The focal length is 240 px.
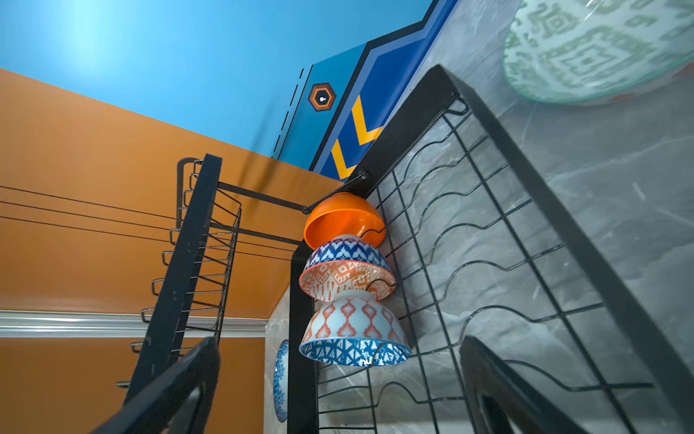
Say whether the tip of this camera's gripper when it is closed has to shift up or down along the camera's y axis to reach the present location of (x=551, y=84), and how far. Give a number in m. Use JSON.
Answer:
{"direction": "up", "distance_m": 0.138}

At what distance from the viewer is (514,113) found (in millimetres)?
230

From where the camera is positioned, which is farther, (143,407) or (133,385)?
(133,385)

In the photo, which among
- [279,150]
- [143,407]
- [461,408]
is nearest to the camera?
[143,407]

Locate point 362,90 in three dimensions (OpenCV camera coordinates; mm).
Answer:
(41, -192, 418)

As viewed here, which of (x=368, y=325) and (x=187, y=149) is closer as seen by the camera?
(x=368, y=325)

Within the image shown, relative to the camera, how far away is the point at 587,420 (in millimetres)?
150

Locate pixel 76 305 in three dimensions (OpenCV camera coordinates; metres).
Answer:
(-0.678, 0.231, 0.628)

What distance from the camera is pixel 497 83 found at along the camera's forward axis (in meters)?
0.252

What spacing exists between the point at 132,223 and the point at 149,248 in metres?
0.077

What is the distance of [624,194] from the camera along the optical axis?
0.513ft

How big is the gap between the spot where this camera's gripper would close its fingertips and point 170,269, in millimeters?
170

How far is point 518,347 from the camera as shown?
0.188 metres

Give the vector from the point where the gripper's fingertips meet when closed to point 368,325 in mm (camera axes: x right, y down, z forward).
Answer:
(28, 48, 127)

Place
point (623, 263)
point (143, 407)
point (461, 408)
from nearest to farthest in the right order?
1. point (143, 407)
2. point (623, 263)
3. point (461, 408)

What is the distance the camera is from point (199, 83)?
0.366 meters

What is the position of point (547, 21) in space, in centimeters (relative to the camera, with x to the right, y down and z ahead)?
(16.0, -13.5, 18.6)

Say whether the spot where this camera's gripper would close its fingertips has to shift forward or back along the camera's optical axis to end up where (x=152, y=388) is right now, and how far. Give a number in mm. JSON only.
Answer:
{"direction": "back", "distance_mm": 26}

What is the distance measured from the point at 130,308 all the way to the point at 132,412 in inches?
33.02

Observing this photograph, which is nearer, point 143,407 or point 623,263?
point 143,407

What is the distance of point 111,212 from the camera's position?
0.477m

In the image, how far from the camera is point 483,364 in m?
0.079

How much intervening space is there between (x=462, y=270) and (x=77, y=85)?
0.543m

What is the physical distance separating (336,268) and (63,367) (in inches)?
30.08

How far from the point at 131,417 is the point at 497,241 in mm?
250

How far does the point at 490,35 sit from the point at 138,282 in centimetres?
84.0

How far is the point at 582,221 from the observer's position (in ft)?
0.561
